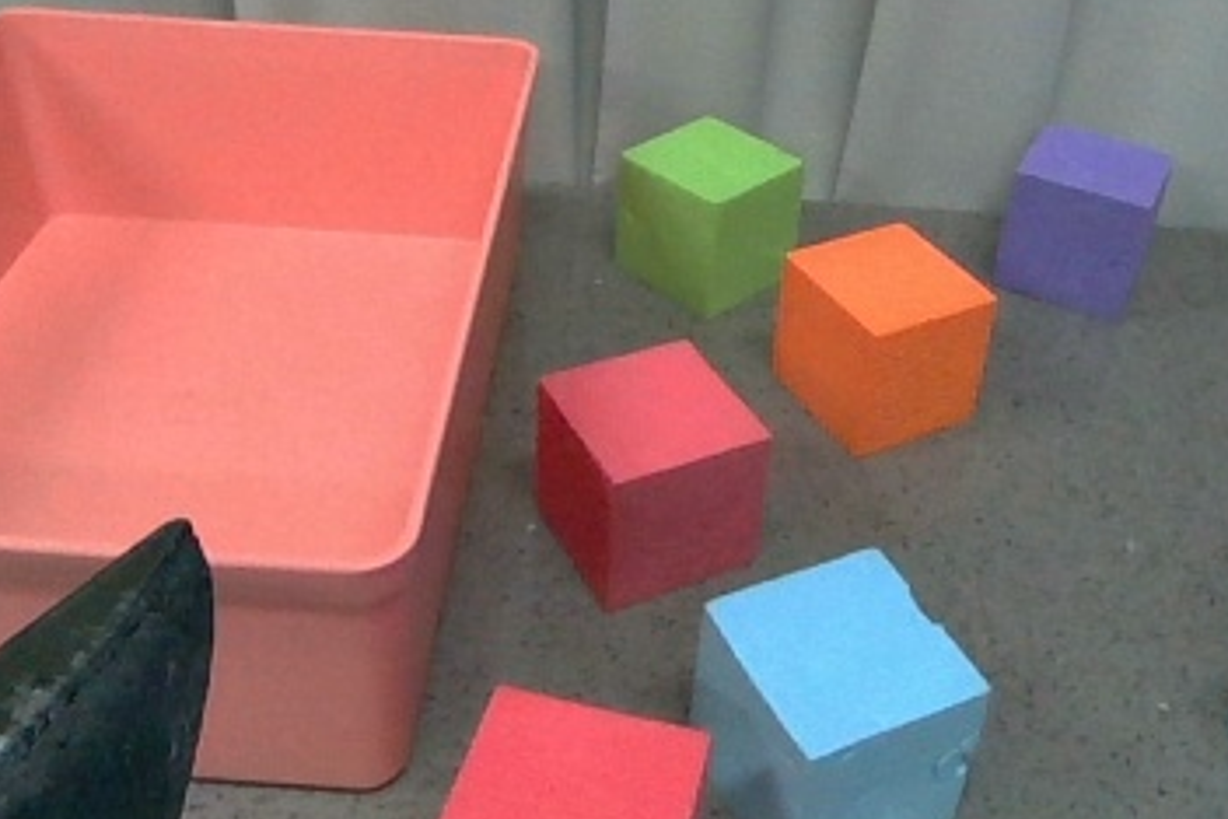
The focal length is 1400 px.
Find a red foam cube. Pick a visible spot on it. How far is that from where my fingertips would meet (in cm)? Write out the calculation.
Where the fingertips would meet: pixel (790, 575), depth ≈ 10.2 cm
Red foam cube: pixel (655, 456), depth ≈ 44.8 cm
Ahead = object depth − fingertip depth = 44.8 − 10.2 = 34.6 cm
Right of the fingertips ≈ -0.8 cm
Down from the fingertips ≈ 2.5 cm
Distance = √(ahead² + right² + down²) = √(34.6² + (-0.8)² + 2.5²) = 34.7 cm
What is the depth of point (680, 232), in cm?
61.7
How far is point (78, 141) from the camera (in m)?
0.636
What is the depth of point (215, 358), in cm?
57.1
